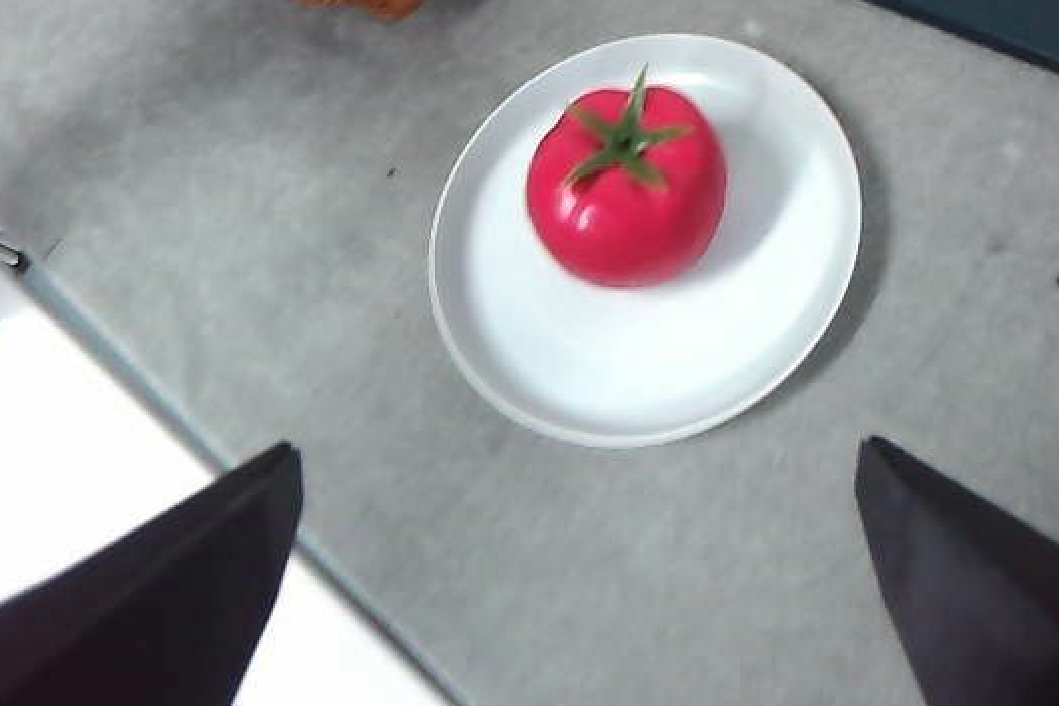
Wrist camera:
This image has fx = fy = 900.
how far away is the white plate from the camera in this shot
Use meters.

0.377 m

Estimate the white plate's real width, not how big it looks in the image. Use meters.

0.183 m

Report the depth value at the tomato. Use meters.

0.336 m

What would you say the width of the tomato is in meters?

0.078 m

